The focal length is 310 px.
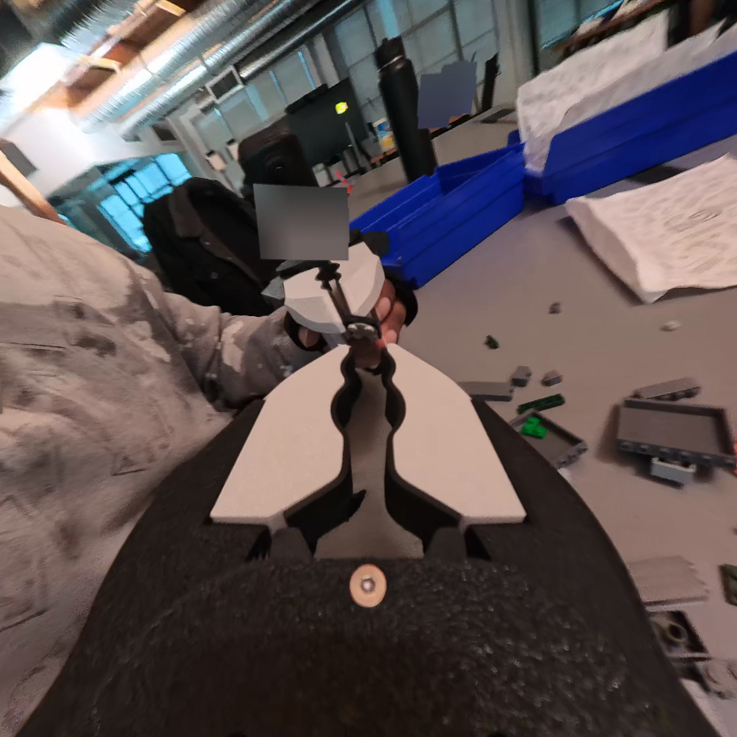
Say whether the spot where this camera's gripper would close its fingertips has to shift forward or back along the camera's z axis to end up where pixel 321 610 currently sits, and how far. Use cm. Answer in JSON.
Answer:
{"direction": "back", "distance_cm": 9.7}

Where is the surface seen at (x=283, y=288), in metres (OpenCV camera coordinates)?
(-0.056, -0.053, 0.204)

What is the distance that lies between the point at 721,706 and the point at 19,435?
0.354m

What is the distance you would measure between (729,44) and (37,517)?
2.660ft

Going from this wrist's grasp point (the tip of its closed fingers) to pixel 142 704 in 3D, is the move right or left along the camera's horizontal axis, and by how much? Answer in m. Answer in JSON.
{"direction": "left", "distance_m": 0.028}

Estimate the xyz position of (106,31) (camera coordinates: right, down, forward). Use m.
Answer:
(-2.297, -2.954, 2.712)

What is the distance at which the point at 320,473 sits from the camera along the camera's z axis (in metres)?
0.072

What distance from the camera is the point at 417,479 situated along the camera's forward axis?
0.071 metres

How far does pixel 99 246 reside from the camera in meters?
0.319

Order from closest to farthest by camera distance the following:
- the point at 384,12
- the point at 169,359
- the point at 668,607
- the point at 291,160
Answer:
1. the point at 668,607
2. the point at 291,160
3. the point at 169,359
4. the point at 384,12

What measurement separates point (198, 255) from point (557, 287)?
3.044 feet

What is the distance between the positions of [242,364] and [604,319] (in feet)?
1.275

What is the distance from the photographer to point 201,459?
0.075 m

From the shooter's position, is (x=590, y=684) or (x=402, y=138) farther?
(x=402, y=138)

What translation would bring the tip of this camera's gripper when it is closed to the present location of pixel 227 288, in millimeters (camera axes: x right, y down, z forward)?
(-429, -237, 799)

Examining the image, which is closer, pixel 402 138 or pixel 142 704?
pixel 142 704

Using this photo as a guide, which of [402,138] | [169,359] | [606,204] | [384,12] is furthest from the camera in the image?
[384,12]

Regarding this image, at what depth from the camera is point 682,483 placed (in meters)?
0.172

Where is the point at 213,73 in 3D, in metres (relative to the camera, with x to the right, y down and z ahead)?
(-2.258, -4.301, 4.508)

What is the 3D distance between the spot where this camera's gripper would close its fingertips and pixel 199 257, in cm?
95.8

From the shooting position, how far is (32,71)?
2726 mm

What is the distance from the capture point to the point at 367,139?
4965 mm

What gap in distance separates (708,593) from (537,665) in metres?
0.172

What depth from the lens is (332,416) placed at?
0.290ft

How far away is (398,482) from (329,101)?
618.7cm

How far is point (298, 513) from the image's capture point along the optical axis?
0.065 metres
